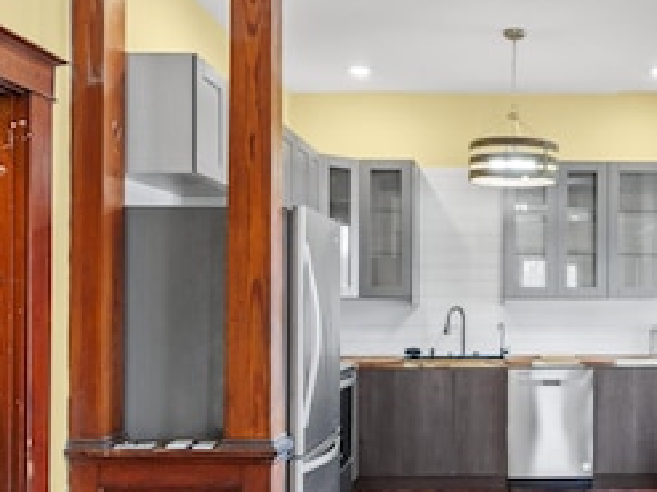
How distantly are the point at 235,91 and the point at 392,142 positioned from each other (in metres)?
3.40

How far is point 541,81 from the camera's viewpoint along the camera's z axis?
6373mm

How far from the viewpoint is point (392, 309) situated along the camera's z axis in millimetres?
6788

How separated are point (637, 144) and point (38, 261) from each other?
460 cm

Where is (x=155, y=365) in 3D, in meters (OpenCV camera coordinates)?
(-0.66, 0.48, 3.76)

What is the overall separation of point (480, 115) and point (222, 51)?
2.08 meters

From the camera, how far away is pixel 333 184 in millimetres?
6418

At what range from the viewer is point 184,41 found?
511 centimetres

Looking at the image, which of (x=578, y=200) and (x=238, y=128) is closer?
(x=238, y=128)

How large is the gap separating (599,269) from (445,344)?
4.25ft

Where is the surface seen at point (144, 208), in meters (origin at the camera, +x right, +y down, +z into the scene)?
(-0.69, -0.13, 3.79)

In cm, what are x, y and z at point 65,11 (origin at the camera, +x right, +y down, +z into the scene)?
(-93, -85, 374)

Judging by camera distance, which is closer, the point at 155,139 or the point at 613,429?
the point at 155,139

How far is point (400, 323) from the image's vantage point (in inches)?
266

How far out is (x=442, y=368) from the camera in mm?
5960

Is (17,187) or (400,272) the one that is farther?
(400,272)

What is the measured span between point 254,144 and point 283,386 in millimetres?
950

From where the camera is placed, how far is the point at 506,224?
643cm

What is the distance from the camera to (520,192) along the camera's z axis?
21.2 feet

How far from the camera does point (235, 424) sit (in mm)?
3530

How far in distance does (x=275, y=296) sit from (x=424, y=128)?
3625 millimetres
